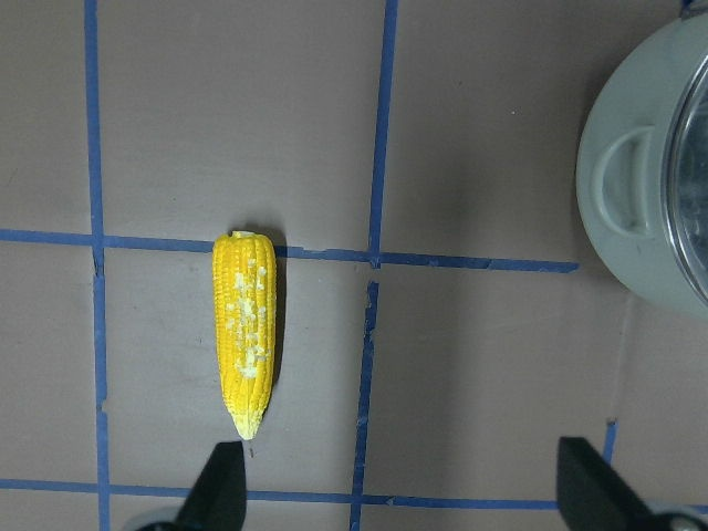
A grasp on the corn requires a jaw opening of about 5cm.
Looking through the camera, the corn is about 40cm away.
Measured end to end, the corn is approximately 18cm.
